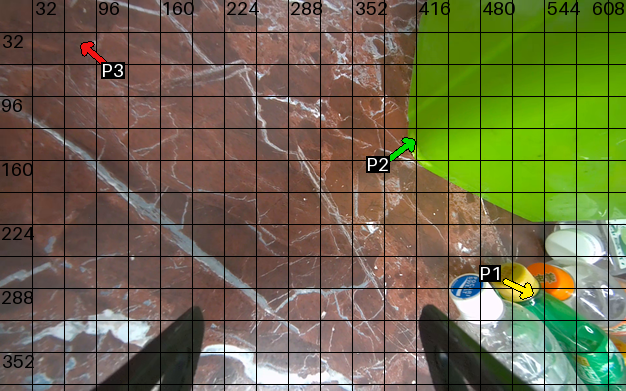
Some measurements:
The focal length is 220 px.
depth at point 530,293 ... 19 centimeters
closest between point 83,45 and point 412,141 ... Point 83,45
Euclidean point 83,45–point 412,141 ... 27 centimeters
